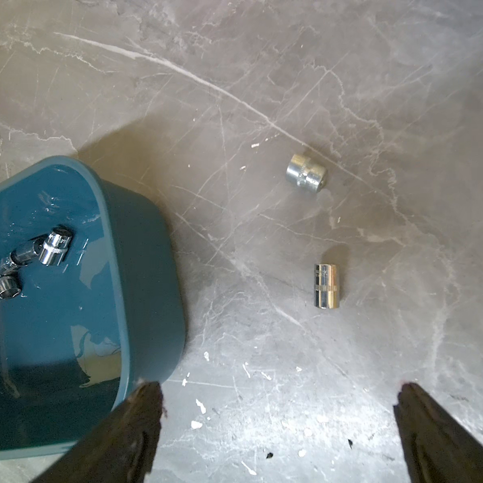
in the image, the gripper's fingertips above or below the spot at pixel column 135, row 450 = above
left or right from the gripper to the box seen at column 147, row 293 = left
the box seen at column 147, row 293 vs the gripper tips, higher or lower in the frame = higher
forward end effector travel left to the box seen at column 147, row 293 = 7.4 cm
